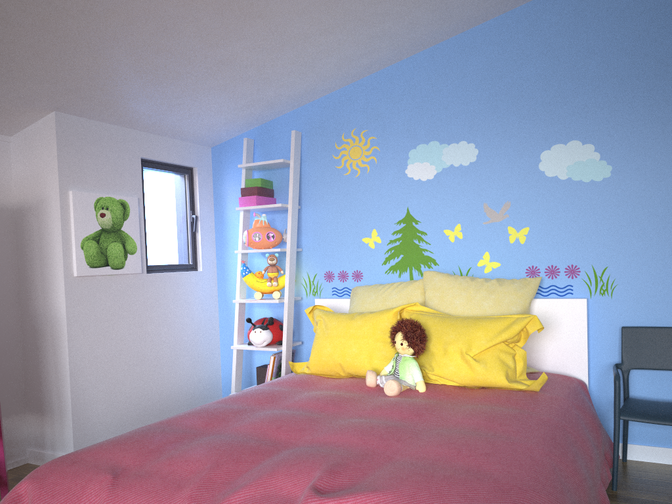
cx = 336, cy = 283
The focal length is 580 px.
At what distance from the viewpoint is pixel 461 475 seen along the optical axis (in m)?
1.55

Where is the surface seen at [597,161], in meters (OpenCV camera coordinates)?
(1.30, -0.61, 2.89)

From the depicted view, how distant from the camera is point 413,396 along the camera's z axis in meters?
2.43

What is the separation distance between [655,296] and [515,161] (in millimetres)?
964

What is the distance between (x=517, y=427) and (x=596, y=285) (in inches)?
49.5

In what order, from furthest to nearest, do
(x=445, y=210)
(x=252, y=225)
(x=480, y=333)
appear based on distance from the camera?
(x=252, y=225), (x=445, y=210), (x=480, y=333)

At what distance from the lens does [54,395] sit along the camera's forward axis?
305cm

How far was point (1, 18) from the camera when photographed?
6.97 ft

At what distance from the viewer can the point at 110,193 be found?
3.23 meters

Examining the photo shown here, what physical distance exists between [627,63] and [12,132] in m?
3.13

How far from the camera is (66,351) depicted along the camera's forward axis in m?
2.98

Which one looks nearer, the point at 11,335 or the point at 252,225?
the point at 11,335

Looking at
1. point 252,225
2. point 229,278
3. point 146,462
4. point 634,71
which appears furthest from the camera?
point 229,278

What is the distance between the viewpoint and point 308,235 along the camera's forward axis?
145 inches

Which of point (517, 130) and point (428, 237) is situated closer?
point (517, 130)

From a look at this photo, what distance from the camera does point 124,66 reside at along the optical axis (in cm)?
266

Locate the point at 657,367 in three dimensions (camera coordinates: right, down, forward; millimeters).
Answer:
(1515, 395, 2740)

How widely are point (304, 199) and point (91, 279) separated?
1.35 metres

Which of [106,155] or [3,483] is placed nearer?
[3,483]

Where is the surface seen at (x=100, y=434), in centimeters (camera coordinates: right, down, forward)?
(-128, 82, 315)

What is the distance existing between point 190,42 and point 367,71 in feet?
3.76

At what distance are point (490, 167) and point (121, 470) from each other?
2351 millimetres

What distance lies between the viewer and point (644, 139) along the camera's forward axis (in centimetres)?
279
